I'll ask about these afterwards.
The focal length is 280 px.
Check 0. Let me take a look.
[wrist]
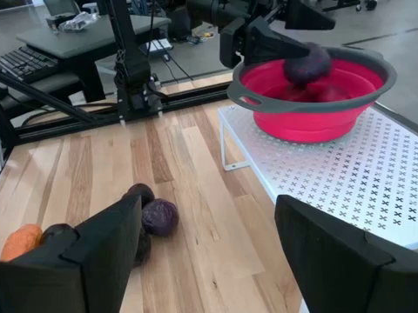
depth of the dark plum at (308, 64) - 38 cm
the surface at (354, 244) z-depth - 7 cm
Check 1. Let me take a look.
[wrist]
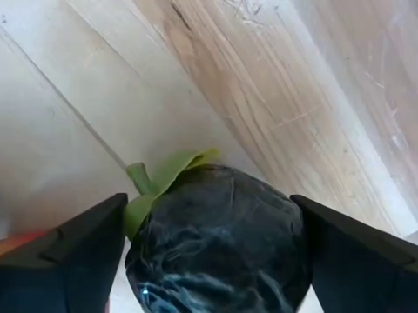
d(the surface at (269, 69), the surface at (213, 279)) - 8 cm
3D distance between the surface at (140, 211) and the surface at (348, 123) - 9 cm
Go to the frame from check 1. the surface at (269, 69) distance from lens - 11 cm
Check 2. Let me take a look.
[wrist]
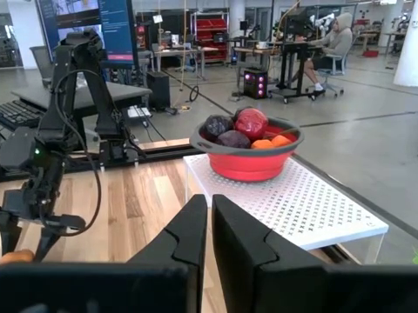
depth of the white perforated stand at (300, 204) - 46 cm
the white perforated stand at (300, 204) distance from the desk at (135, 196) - 43 cm
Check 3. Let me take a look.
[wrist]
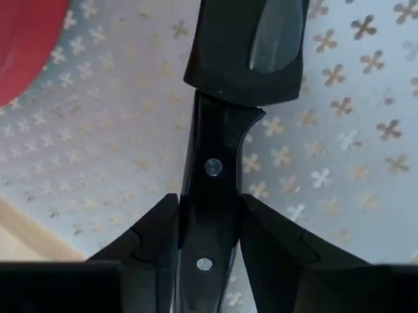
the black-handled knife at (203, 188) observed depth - 9 cm
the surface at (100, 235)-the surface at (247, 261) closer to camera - the surface at (247, 261)
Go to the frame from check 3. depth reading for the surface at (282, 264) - 7 cm
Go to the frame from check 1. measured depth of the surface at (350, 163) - 13 cm
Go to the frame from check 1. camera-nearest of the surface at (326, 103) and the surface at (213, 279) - the surface at (213, 279)
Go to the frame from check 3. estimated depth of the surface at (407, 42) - 9 cm
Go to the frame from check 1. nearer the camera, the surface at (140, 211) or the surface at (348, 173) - the surface at (140, 211)
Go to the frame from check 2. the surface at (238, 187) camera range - 51 cm
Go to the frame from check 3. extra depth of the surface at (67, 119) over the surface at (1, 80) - 3 cm
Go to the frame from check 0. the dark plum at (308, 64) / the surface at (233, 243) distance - 28 cm
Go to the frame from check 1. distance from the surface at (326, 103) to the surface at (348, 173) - 3 cm
